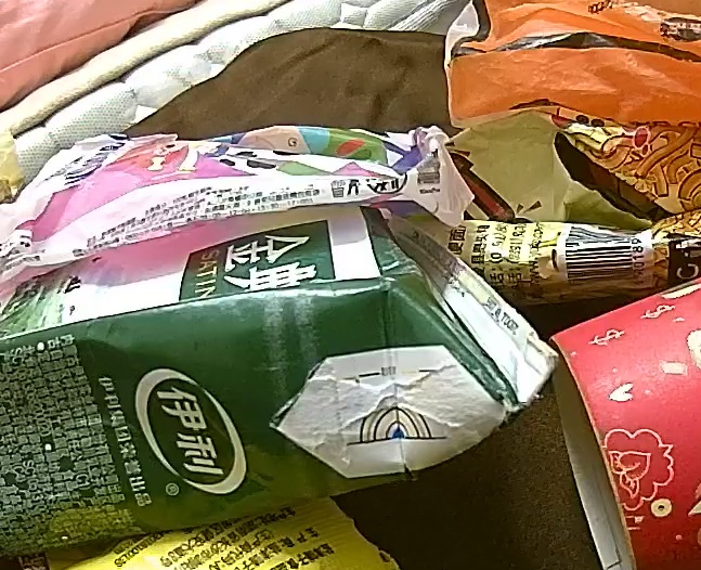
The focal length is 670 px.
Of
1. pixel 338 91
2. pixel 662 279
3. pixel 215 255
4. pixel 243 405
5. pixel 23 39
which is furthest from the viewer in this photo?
pixel 23 39

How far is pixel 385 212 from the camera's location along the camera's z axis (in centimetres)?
11.4

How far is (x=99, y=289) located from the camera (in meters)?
0.116

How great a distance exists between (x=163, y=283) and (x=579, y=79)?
10.4 cm

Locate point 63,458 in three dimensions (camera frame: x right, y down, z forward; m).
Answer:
(-0.042, 0.022, 0.089)

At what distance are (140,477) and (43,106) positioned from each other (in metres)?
0.479

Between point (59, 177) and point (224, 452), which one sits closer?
point (224, 452)

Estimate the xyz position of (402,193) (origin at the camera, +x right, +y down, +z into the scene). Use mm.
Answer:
(8, -16, 115)

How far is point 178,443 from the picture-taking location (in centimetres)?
8.7

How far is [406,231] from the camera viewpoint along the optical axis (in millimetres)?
110

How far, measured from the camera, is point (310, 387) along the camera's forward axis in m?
0.084

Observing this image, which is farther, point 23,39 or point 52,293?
point 23,39

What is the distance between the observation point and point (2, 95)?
1.714 feet

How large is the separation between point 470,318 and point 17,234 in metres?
0.095

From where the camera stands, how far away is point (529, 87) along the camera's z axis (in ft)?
0.500

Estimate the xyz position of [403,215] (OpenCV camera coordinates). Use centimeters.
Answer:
(0.9, -1.2, 11.5)

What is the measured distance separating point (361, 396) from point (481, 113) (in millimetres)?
97

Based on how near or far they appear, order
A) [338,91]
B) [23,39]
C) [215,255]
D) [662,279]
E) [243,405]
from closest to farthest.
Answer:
1. [243,405]
2. [215,255]
3. [662,279]
4. [338,91]
5. [23,39]

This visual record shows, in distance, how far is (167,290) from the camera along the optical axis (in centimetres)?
9.6

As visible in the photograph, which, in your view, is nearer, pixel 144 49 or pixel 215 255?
pixel 215 255

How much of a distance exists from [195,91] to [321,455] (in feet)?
1.042

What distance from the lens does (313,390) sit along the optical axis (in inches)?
3.31

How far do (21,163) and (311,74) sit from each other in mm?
260
